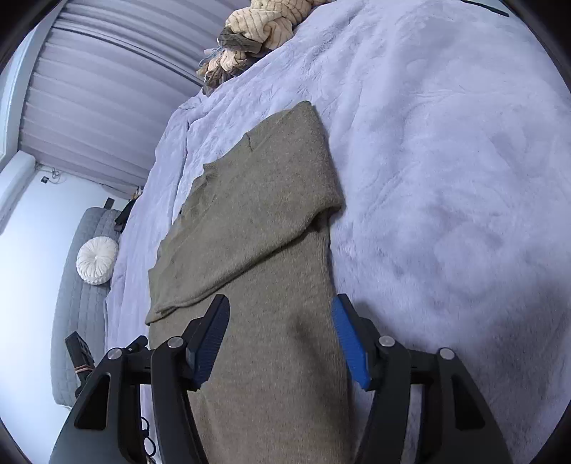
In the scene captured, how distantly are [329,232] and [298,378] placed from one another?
10.9cm

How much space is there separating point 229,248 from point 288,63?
28.8 cm

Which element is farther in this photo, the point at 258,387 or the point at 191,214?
the point at 191,214

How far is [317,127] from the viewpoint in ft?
0.614

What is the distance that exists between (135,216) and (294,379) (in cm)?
155.2

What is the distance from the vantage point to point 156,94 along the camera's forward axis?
1270mm

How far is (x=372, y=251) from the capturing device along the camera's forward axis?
0.430 feet

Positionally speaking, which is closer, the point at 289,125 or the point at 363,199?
the point at 363,199

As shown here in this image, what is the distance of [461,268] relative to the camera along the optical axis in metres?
0.086

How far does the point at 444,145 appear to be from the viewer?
10.1 centimetres

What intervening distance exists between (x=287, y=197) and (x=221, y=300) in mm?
121

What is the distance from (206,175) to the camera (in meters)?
0.351

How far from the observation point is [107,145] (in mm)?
1476

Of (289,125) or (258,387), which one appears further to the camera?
(289,125)

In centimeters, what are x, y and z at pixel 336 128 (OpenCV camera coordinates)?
(5.3, -10.8, 17.9)

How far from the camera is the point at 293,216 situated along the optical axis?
0.600ft

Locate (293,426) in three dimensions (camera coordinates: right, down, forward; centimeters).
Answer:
(1.1, 13.3, 12.2)
